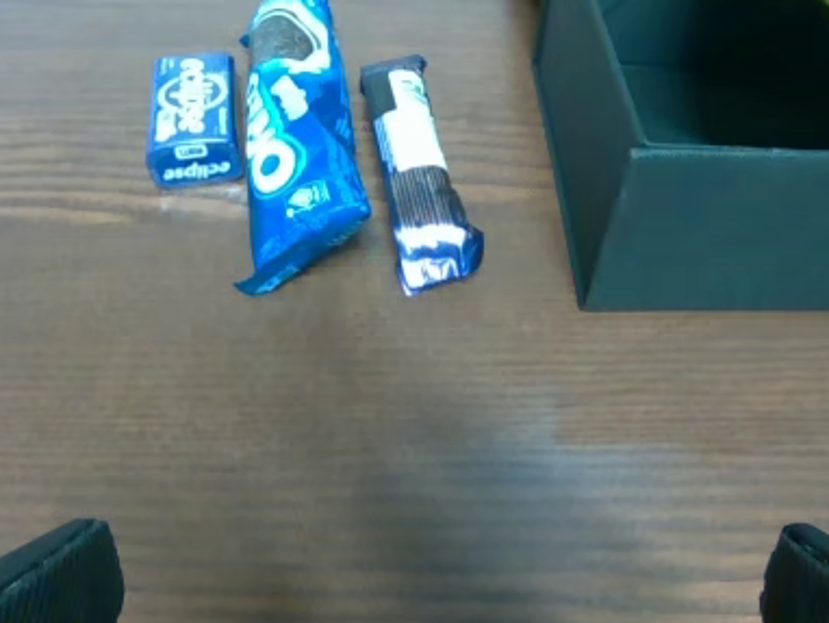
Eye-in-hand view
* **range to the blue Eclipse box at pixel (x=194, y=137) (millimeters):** 305
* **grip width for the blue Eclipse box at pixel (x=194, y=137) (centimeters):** 4
